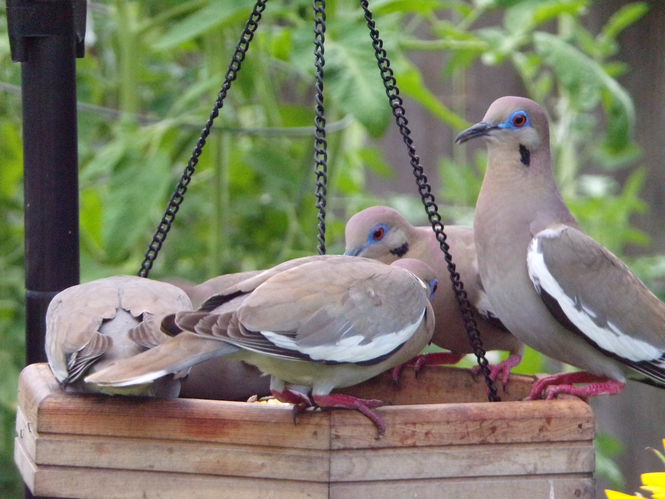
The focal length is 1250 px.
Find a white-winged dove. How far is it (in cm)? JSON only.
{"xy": [303, 329], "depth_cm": 85.4}
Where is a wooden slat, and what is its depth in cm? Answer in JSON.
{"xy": [167, 417], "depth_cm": 85.0}
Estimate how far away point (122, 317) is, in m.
0.91
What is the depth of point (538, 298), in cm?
104.2
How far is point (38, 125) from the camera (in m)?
1.00
